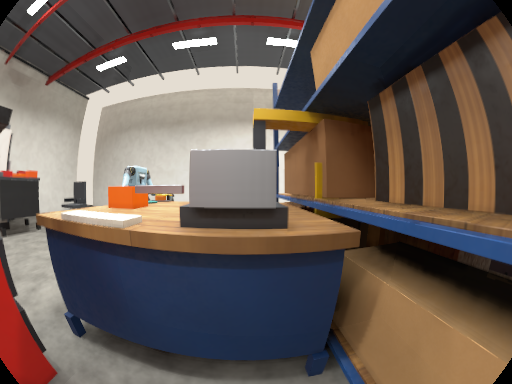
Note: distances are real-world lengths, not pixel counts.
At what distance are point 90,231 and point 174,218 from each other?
0.412 metres

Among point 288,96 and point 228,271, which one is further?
point 288,96

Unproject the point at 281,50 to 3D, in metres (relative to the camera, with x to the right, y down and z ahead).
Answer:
(0.878, -4.874, 4.987)

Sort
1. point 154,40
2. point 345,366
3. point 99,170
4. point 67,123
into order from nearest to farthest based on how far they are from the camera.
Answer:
point 345,366 < point 154,40 < point 67,123 < point 99,170

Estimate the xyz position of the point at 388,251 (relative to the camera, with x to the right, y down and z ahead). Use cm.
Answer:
(83.6, 37.5, 90.8)

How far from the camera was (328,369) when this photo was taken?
616mm

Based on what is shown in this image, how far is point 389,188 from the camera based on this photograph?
80.1cm

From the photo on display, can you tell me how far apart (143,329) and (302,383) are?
837mm

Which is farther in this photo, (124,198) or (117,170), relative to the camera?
(117,170)

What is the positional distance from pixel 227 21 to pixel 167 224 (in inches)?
204.03

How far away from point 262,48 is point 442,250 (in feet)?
22.351

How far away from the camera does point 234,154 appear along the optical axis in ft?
2.006

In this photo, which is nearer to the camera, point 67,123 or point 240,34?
point 240,34

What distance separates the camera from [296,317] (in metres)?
0.614

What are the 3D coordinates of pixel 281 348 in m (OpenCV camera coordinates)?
(0.116, 0.709, 0.615)

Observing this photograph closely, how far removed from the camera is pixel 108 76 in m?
4.916

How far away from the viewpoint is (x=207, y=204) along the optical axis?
2.000ft

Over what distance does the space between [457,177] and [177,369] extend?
5.138 ft

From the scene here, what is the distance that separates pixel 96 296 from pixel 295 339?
985 millimetres

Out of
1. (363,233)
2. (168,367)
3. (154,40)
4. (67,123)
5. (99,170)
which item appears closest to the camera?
(168,367)

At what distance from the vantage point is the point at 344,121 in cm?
144.8

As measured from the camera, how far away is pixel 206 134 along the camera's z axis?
7751mm

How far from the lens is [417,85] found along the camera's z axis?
0.499 metres
